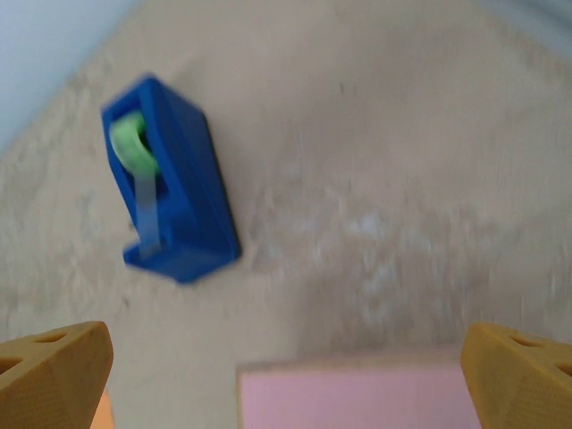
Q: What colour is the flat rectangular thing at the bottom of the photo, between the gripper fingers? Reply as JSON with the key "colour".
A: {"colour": "pink"}
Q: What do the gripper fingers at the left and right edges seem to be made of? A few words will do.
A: Orange-brown plastic
Q: What's the minimum gripper opening that fits around the tape dispenser at (171,183)?
A: Around 7.8 centimetres across.
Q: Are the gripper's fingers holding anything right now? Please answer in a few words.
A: No, nothing between them
Q: Camera-to-item at (357,393) range?
A: I'd estimate 14.7 centimetres.
Q: What is the length of the tape dispenser at (171,183) at its widest or tallest, whichever is longer?
A: around 16.0 centimetres
